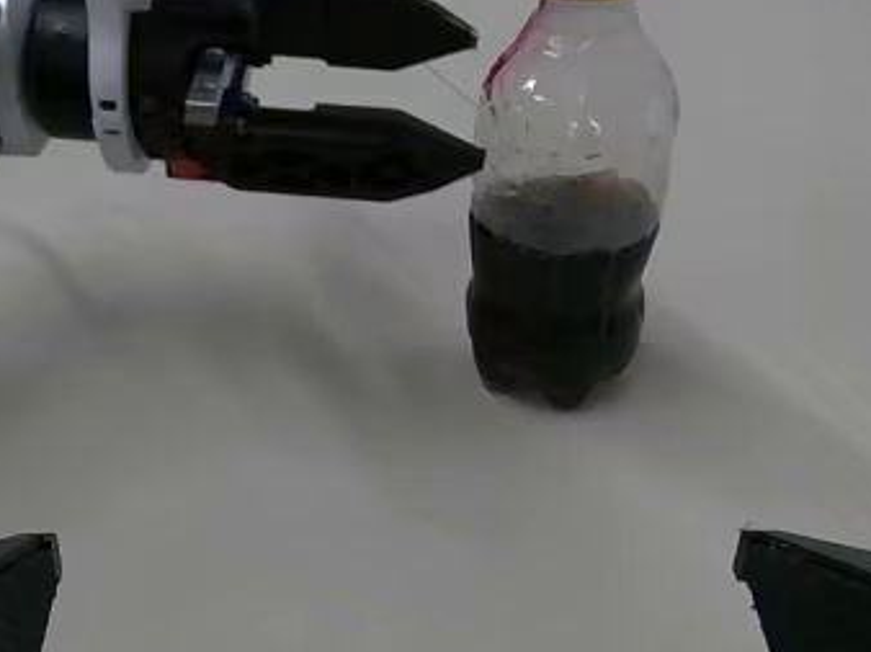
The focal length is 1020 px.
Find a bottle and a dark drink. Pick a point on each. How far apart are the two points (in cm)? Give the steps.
Bottle: at (575, 130), depth ≈ 29.8 cm
Dark drink: at (557, 240), depth ≈ 31.3 cm
Gap across the image ≈ 3.0 cm
Depth gap = 31.3 - 29.8 = 1.5 cm
Straight-line distance = √(gap across the image² + depth gap²) = √(3.0² + 1.5²) = 3.4 cm
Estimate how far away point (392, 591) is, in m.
0.301
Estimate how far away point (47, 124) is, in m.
0.317
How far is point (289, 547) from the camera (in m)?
0.318
